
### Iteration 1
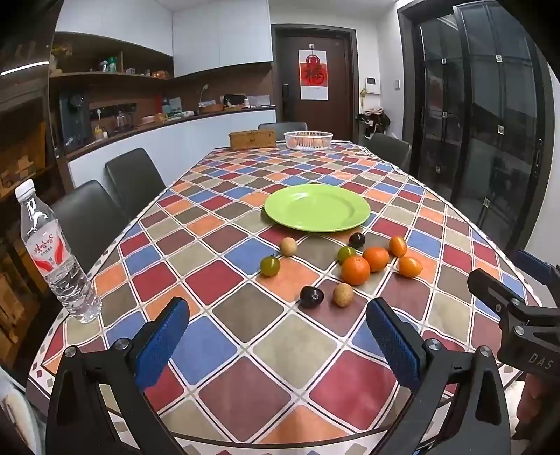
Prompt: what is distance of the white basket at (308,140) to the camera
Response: 987 mm.


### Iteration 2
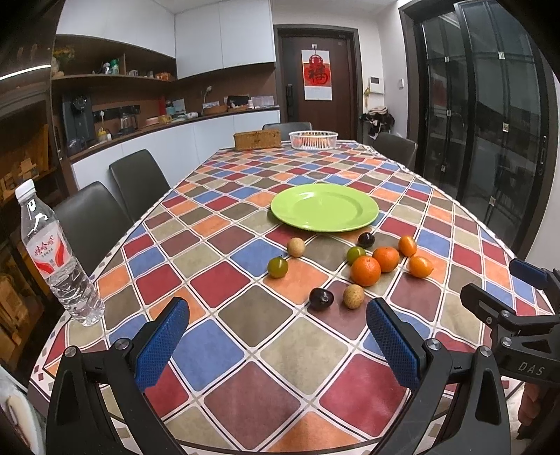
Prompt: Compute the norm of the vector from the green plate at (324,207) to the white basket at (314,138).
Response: 673 mm.

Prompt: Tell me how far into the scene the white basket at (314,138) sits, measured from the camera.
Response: 966 mm.

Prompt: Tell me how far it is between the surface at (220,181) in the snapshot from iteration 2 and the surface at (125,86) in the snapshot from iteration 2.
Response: 1653 mm.

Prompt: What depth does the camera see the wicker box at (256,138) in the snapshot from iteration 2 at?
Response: 1072 mm.

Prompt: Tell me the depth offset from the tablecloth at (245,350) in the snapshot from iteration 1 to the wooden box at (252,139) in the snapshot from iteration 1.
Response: 874 mm.

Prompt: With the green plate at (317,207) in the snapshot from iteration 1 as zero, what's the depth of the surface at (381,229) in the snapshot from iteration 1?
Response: -73 mm.

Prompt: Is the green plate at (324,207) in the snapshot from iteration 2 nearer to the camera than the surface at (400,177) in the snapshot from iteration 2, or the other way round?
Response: The green plate at (324,207) in the snapshot from iteration 2.

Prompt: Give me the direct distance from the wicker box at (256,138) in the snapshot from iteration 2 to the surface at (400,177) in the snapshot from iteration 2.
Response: 766 mm.

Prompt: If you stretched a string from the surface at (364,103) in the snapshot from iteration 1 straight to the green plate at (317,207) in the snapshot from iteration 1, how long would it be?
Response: 2371 mm.

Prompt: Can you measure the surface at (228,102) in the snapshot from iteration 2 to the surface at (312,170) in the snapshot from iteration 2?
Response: 1898 mm.

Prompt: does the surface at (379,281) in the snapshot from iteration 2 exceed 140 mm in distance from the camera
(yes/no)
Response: Yes.

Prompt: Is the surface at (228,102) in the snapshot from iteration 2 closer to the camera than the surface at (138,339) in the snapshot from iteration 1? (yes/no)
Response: No.

